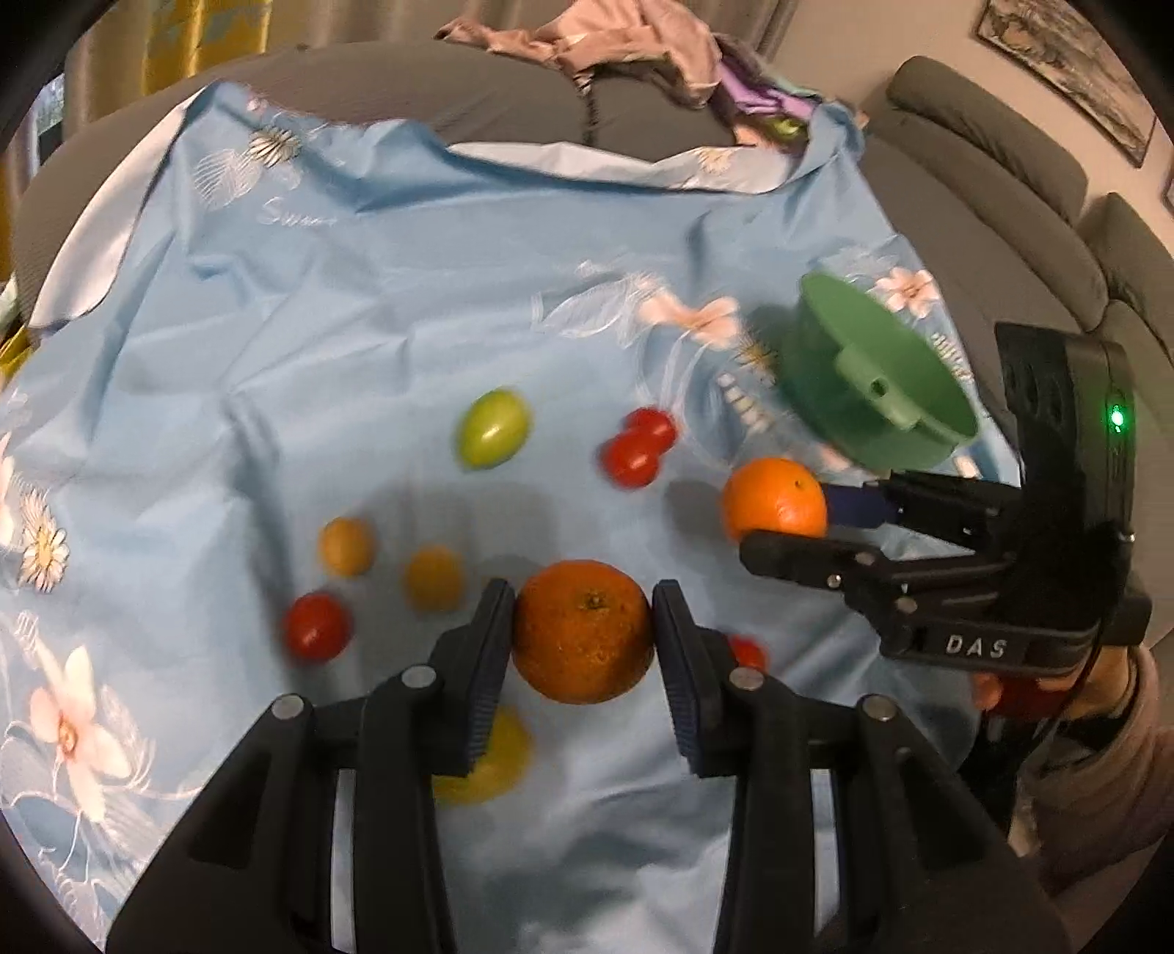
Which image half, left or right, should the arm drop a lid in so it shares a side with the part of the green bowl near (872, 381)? right
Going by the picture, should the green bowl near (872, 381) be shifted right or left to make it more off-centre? right
